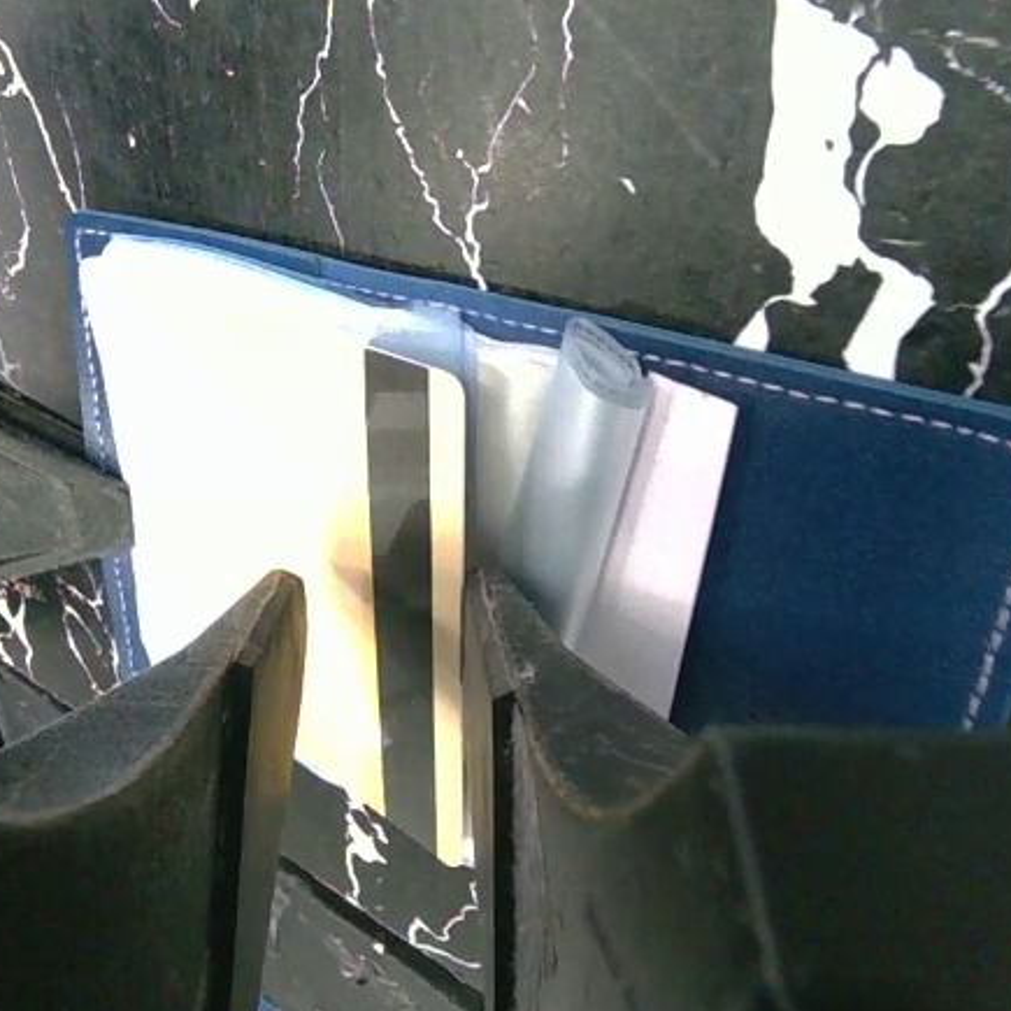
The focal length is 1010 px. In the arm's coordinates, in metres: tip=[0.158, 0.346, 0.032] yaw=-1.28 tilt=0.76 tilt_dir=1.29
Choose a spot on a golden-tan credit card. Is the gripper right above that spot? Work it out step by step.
Golden-tan credit card: at (445, 579)
Spot straight below the gripper: (409, 570)
Error right in the picture ≈ 0.007 m
Error up in the picture ≈ 0.001 m
Picture right, in the arm's axes = (cos(yaw), sin(yaw)) = (cos(-1.28), sin(-1.28)) = (0.287, -0.958)
Picture up, in the arm's axes = (-sin(yaw), cos(yaw)) = (0.958, 0.287)
Move = error right × picture right + error up × picture up = 0.007 × (0.287, -0.958) + 0.001 × (0.958, 0.287) = (0.003, -0.006) m
Target = tip + move = (0.158, 0.346) + (0.003, -0.006) = (0.161, 0.340) m
Length of the move = √(0.003² + (-0.006)²) = 0.007 m
Lined up (within 0.02 m)? 0.007 < 0.02, so yes
